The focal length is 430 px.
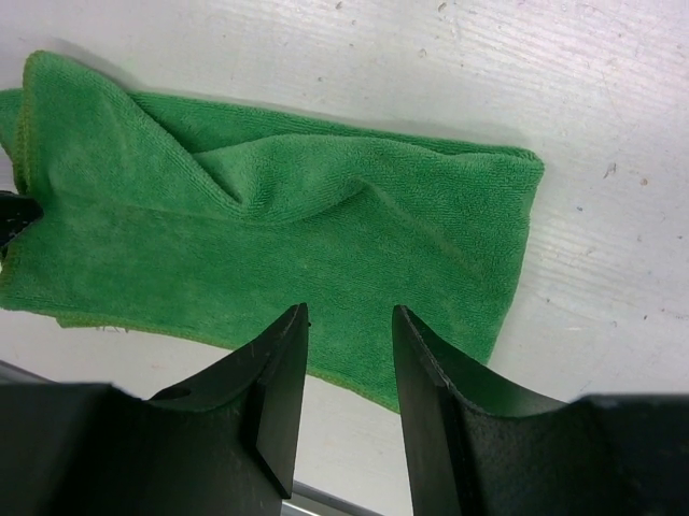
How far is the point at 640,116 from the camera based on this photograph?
0.572ft

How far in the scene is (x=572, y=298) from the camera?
8.31 inches

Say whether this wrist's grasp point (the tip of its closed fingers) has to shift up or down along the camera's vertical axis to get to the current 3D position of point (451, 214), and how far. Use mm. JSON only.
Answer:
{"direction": "up", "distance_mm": 41}

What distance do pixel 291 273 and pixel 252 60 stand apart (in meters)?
0.106

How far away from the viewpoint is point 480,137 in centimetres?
19.1

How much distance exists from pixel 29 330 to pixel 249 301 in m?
0.196

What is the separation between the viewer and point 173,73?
210mm

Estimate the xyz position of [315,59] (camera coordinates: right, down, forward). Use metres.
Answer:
(-0.017, -0.094, 0.193)

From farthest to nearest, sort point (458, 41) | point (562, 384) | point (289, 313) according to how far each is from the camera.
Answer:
point (562, 384), point (458, 41), point (289, 313)

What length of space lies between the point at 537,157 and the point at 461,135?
35mm

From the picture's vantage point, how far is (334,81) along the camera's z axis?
19.5 cm

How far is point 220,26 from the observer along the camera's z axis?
7.74 inches

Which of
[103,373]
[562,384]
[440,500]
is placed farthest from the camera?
[103,373]

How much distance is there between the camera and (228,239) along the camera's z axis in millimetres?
224

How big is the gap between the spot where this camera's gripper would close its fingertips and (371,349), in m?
0.088

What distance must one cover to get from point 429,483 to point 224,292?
0.183m

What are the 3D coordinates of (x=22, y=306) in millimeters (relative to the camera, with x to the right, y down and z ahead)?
(-196, 25, 248)

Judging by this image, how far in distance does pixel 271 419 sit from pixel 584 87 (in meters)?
0.178

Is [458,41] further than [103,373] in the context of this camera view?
No

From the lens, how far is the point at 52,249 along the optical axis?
24.1cm

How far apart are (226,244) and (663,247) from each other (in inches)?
8.39

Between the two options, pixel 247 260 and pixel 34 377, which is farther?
pixel 34 377

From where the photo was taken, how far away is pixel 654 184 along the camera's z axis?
183mm

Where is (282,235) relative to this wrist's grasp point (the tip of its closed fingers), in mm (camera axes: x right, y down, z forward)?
(-35, -33, 69)

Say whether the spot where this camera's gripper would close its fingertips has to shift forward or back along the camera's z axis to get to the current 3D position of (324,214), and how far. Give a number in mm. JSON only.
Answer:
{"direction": "forward", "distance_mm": 60}

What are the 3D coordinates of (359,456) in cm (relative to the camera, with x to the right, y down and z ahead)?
(0.4, 13.0, 28.7)

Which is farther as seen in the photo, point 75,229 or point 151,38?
point 75,229
